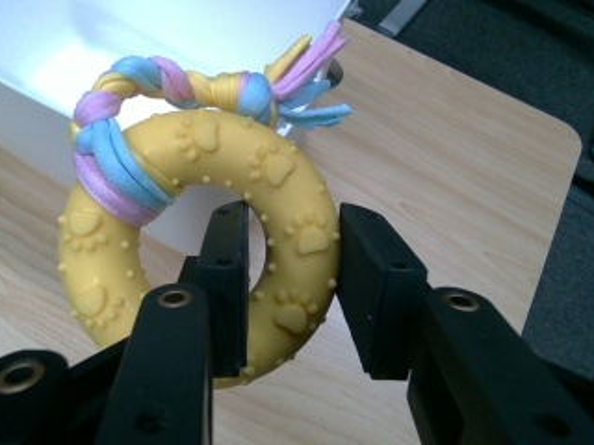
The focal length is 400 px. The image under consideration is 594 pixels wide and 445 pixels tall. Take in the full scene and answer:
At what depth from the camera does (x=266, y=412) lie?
263 mm

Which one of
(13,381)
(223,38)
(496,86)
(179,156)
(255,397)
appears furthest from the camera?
(496,86)

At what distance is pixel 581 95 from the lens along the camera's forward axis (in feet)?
4.247

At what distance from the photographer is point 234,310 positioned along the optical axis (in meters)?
0.075

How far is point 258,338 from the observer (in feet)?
0.305

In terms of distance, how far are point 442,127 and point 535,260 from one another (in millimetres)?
139

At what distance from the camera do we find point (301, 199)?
0.305 feet

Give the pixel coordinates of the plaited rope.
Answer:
(147, 88)

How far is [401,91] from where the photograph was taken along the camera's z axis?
15.57 inches

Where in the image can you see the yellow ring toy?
(193, 241)

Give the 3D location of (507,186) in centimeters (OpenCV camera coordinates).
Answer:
(18.2, -3.1, 36.6)

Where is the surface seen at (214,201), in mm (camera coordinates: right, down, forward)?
(-42, -11, 202)

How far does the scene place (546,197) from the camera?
1.204 ft

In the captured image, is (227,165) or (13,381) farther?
(227,165)

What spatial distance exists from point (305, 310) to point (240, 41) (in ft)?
0.957

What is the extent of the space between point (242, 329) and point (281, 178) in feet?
0.114

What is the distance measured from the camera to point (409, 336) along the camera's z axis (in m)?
0.079

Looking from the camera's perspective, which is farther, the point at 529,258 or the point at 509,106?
the point at 509,106

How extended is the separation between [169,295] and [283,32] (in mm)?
276
